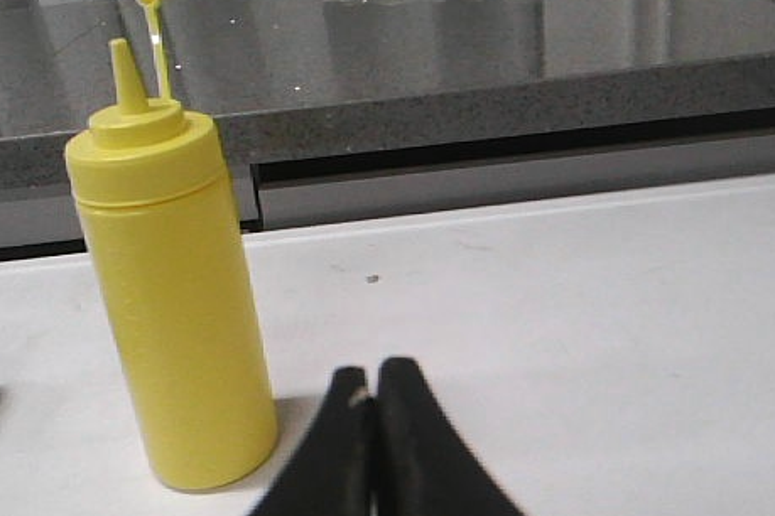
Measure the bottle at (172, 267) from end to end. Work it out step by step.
True size ≈ 19.8 cm
Edges: (113, 41), (228, 480)
Size in pixels = √((228 - 113)² + (480 - 41)²) = 454 px
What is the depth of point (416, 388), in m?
0.104
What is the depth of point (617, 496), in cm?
34.9
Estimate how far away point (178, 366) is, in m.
0.348
